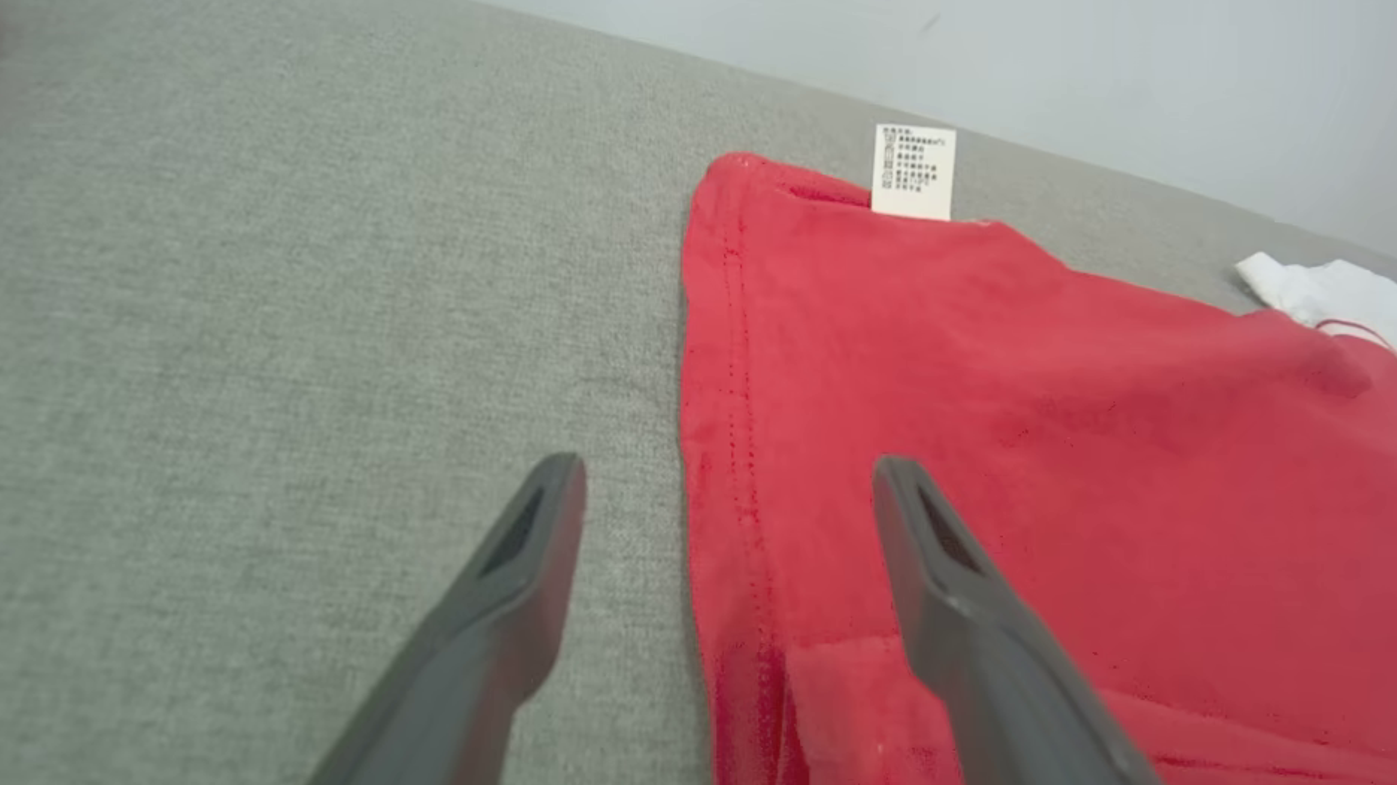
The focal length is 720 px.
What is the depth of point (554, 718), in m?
0.122
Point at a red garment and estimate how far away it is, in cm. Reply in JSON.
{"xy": [1308, 549], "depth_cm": 20.4}
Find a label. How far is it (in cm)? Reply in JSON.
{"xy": [911, 147], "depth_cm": 22.4}
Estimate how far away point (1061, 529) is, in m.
0.179
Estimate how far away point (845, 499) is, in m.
0.161
